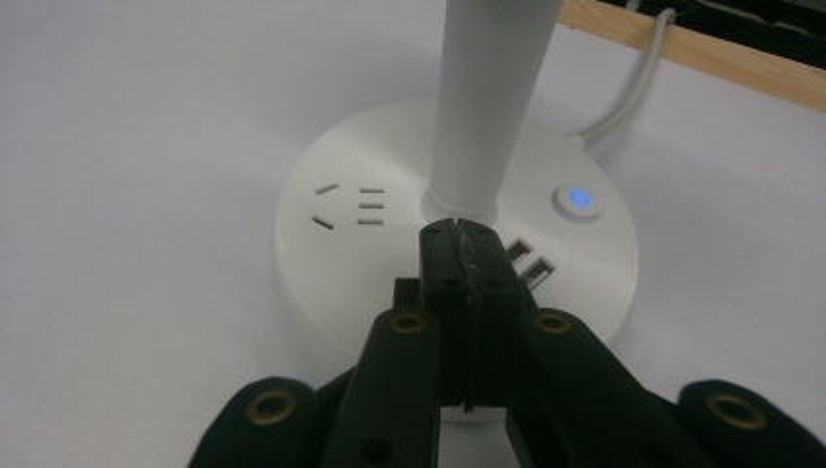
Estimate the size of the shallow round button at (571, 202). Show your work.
Real span: about 1.6 cm
Opposite edges: (554, 202), (602, 202)
Apparent span = 602 - 554 = 48 px
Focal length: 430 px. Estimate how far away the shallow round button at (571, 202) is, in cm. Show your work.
Depth = focal length * real span / apparent span = 430 * 1.6 / 48 = 14.3 cm
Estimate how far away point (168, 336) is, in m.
0.134
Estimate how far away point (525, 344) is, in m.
0.069
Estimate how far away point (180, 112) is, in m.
0.197
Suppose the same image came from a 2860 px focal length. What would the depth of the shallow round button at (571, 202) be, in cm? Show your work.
Depth = focal length * real span / apparent span = 2860 * 1.6 / 48 = 95.3 cm
